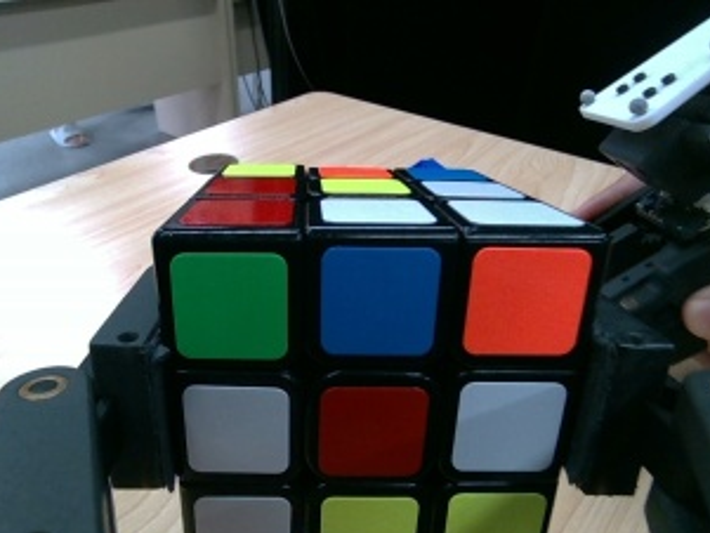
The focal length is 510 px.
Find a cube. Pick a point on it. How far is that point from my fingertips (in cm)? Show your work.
Where the fingertips would meet: pixel (345, 312), depth ≈ 11.2 cm
Cube: pixel (376, 354), depth ≈ 7.2 cm
Ahead = object depth − fingertip depth = 7.2 − 11.2 = -4.0 cm
Right of the fingertips ≈ 0.1 cm
Down from the fingertips ≈ 0.4 cm
Total distance = √(ahead² + right² + down²) = √((-4.0)² + 0.1² + 0.4²) = 4.0 cm
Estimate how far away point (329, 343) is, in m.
0.072
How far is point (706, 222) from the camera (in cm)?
18.9
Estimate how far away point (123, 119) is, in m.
2.392
